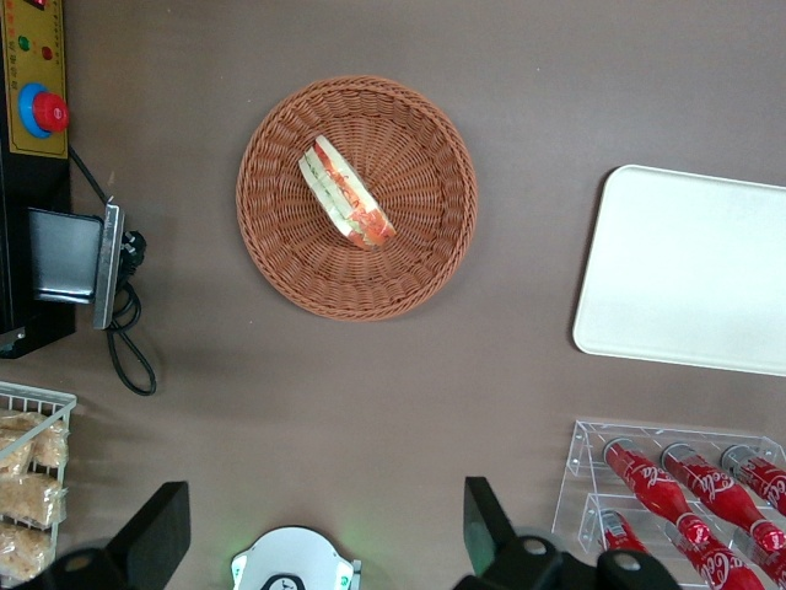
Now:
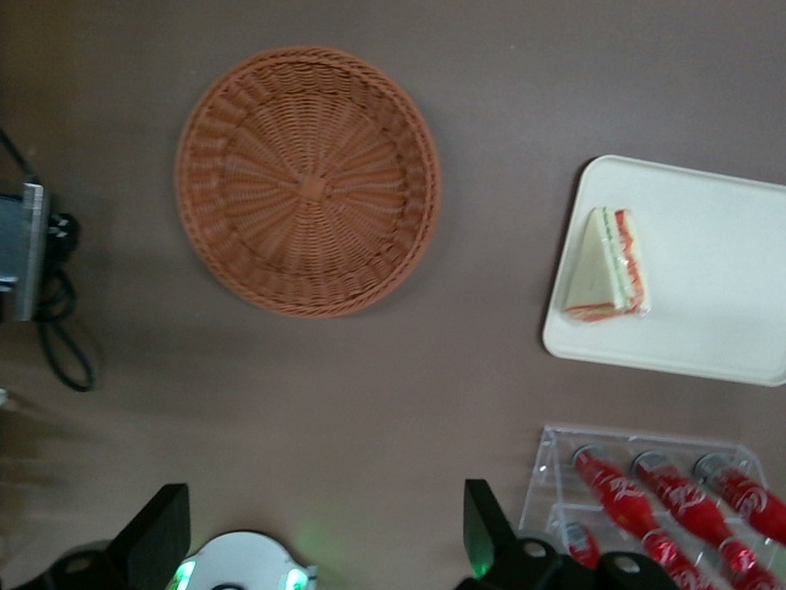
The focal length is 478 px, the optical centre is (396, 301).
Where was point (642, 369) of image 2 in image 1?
[668, 364]
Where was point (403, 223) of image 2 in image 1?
[442, 232]
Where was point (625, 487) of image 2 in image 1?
[657, 474]
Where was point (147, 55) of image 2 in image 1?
[209, 87]
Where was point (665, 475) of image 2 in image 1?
[693, 464]
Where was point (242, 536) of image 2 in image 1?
[292, 531]
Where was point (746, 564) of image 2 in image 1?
[777, 544]
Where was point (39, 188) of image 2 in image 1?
[117, 209]
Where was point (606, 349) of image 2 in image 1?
[632, 346]
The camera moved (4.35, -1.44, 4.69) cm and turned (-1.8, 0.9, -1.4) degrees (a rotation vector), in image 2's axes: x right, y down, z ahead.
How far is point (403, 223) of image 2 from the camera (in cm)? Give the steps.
Match in image 1: (442, 232)
Lens distortion: small
Corrected for the turn = (442, 232) rotated by (1.8, -0.9, 1.4) degrees = (437, 218)
Shift in x = 437 - 403 = 34 px
Pixels from centre = 437 - 396 = 41 px
Depth = (focal length * move right - pixels from centre * move ahead) / shift = (478 * 4.35 - 41 * 4.69) / 34 = (2079.3 - 192.29) / 34 = 1887.01 / 34 = 55.5 cm
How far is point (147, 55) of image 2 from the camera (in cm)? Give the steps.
Match in image 1: (209, 87)
Lens distortion: small
Corrected for the turn = (209, 87) rotated by (1.8, -0.9, 1.4) degrees = (203, 63)
Shift in x = 203 - 147 = 56 px
Pixels from centre = 203 - 396 = -193 px
Depth = (focal length * move right - pixels from centre * move ahead) / shift = (478 * 4.35 - (-193) * 4.69) / 56 = (2079.3 - (-905.17)) / 56 = 2984.47 / 56 = 53.3 cm
